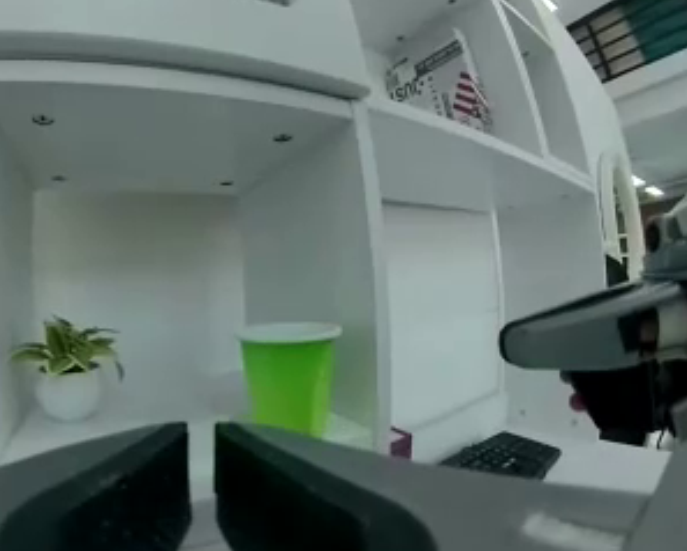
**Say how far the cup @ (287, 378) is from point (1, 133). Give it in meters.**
0.25 meters

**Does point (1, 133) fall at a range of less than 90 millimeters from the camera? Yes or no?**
no

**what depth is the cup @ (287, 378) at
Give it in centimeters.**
21 centimeters

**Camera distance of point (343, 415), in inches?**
11 inches

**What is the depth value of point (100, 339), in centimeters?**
24 centimeters

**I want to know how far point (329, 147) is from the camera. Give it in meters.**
0.28 meters

